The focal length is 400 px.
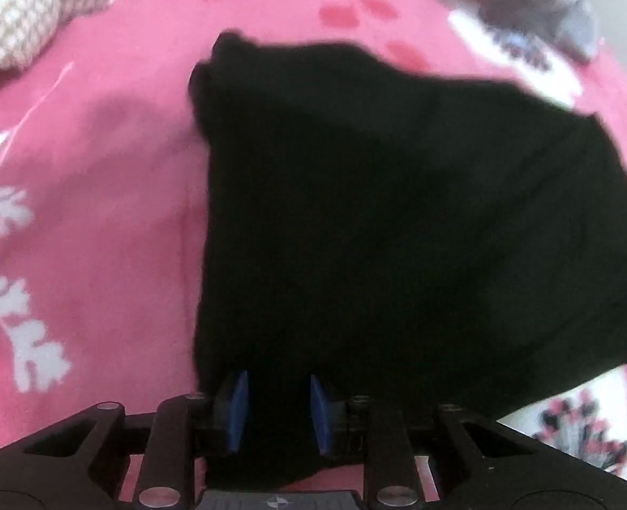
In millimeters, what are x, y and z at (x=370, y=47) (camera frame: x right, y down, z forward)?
(53, -182, 317)

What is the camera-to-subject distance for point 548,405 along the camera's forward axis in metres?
0.19

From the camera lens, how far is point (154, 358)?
0.501 ft

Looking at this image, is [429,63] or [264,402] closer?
[264,402]

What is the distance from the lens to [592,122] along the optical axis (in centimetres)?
37.8

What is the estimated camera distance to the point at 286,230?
7.11 inches

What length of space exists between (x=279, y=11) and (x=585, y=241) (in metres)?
0.32

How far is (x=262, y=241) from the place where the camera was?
179mm

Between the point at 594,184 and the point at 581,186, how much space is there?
3.2 centimetres

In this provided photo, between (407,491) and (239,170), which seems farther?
(239,170)

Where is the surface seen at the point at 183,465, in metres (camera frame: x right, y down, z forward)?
(-0.024, 0.040, 0.065)

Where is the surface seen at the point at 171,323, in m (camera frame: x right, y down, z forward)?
(-0.061, 0.029, 0.162)

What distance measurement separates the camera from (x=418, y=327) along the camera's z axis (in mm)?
182

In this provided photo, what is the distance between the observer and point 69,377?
0.14 metres

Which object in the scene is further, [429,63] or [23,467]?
[429,63]

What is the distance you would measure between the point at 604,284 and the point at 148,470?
0.33 metres

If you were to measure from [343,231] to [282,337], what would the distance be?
59mm

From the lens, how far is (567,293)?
0.777 ft

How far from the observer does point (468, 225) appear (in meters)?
0.22

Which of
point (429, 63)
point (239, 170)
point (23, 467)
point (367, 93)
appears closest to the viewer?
point (23, 467)

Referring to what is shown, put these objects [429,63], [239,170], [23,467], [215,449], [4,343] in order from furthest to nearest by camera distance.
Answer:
[429,63] → [239,170] → [4,343] → [215,449] → [23,467]

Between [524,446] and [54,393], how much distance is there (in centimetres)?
16.5

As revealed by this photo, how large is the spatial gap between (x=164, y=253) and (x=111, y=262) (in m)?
0.03
